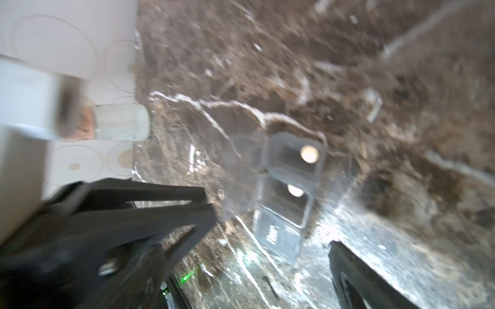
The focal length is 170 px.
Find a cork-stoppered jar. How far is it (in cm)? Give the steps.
Position in the image: (117, 121)
Opposite edges: (107, 140), (108, 105)
Apparent size = √((108 - 107)² + (140 - 105)²) = 35 px
True size ≈ 5.3 cm
Distance from the camera = focal length × true size / apparent size = 170 × 5.3 / 35 = 25.7 cm
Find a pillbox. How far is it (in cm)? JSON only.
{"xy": [289, 187], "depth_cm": 14.2}
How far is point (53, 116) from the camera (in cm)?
8.8
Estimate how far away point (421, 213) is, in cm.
9.6
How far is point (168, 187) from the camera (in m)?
0.14
